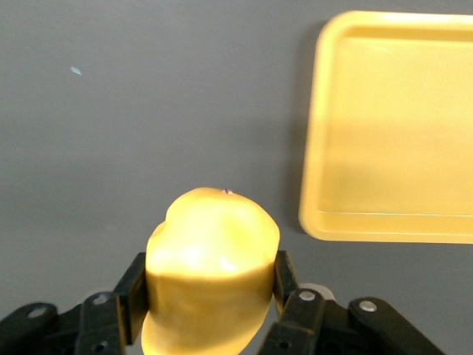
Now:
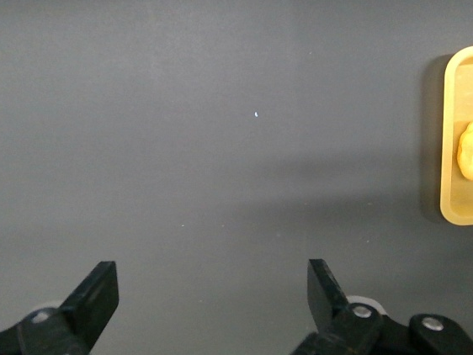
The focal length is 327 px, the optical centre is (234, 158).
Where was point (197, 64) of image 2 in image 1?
out of view
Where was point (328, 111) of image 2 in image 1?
[169, 75]
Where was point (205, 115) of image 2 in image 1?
[2, 61]
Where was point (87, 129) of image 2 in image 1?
out of view
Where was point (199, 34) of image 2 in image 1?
out of view
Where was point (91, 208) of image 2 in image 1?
out of view
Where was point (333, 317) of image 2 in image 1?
on the gripper
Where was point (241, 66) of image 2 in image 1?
out of view
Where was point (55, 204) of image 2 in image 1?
out of view
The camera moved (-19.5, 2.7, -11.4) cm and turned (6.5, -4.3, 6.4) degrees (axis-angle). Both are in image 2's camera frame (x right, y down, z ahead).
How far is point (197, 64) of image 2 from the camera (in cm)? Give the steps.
Same point in image 1: out of view, so can't triangulate
Estimated depth ≈ 48.8 cm
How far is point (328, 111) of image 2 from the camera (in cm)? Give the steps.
Same point in image 1: (169, 75)
Lens distortion: small
Corrected for the turn = (169, 75) rotated by (-6.5, 4.3, -6.4) degrees = (189, 120)
Parallax in x = 189 - 328 = -139 px
Pixels from centre = 189 - 234 = -45 px
Depth = (focal length × move right - pixels from centre × move ahead) / parallax = (327 × (-19.5) - (-45) × (-11.4)) / (-139) = (-6376.5 - 513) / (-139) = -6889.5 / (-139) = 49.6 cm
